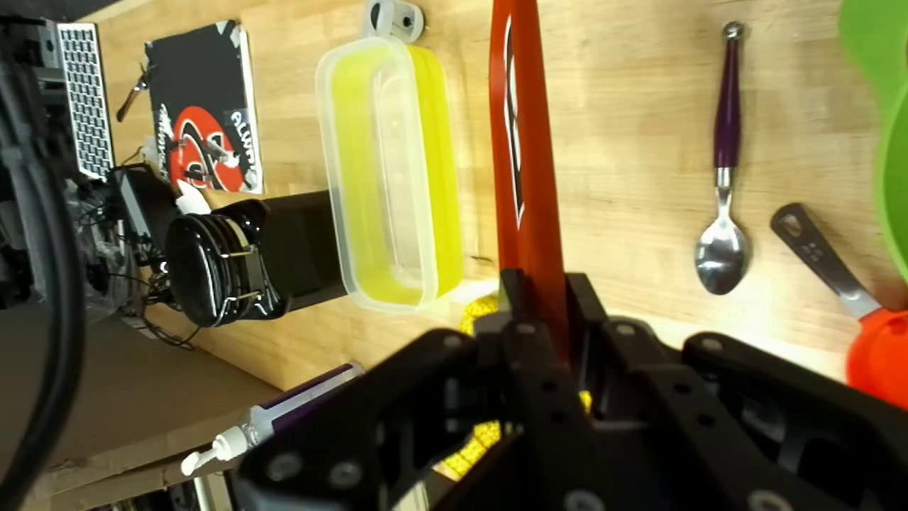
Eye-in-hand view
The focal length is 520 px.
If you numbered the lid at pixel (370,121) and the red measuring cup from left to right, which would get number 1: the lid or the red measuring cup?
the lid

Two claims: the red measuring cup is to the left of the lid, or the red measuring cup is to the right of the lid, from the camera's view. Which direction appears in the false claim: right or left?
left

If I tell someone to run a cable straight from the camera to one object, which needs less cable, the lid or the red measuring cup?
the red measuring cup

